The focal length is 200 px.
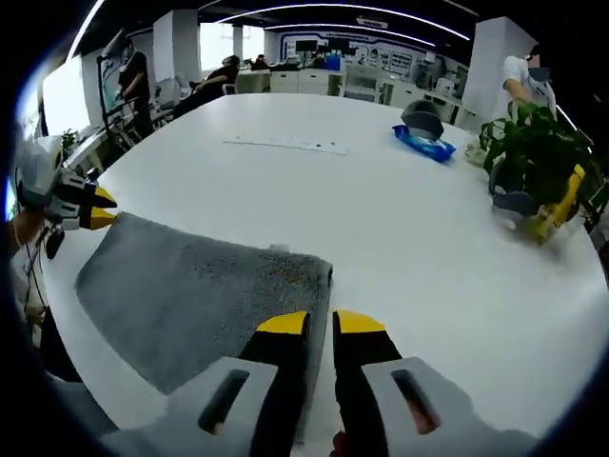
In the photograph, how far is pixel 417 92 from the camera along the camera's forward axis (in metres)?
1.875

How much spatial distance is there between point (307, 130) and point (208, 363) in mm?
492

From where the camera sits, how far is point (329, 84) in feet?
6.897

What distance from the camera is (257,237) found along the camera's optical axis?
23.0 cm

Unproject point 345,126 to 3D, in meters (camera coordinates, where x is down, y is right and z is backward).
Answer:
(-0.264, 0.084, -0.506)

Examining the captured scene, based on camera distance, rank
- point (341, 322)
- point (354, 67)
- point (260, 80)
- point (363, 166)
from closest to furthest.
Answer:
point (341, 322) → point (363, 166) → point (354, 67) → point (260, 80)

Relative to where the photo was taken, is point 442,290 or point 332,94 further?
point 332,94

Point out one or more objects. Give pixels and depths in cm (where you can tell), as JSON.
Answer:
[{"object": "blue packet", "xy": [425, 145], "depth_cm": 41.7}, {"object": "potted plant", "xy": [533, 157]}, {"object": "towel", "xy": [190, 294], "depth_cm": 16.8}]

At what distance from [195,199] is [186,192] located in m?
0.032

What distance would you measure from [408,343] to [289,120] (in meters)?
0.574

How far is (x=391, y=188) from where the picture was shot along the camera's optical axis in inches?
12.21

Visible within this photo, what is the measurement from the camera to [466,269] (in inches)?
8.05

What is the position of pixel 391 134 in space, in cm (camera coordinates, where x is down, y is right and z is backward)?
(-24.3, 21.2, -49.5)

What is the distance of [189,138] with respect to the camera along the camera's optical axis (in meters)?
0.452

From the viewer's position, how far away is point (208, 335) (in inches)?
5.63

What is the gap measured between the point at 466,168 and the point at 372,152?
0.920ft

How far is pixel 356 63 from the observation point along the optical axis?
89.47 inches

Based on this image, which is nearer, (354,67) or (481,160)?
(481,160)
